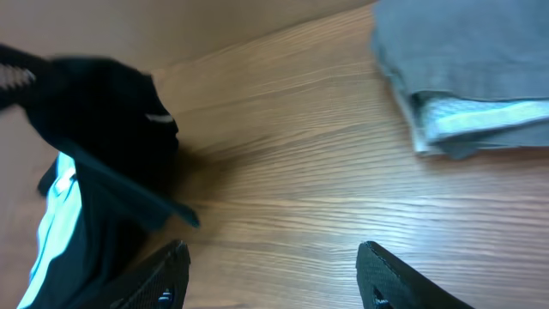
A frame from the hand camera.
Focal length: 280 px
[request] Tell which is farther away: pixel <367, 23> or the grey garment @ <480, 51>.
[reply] Pixel <367, 23>
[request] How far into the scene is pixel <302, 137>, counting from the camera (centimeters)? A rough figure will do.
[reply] 49 cm
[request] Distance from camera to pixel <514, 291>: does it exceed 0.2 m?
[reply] Yes
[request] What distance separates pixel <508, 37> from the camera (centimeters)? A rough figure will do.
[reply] 31 cm
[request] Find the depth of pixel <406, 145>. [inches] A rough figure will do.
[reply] 16 in
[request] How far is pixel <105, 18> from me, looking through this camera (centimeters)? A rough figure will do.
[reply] 61 cm
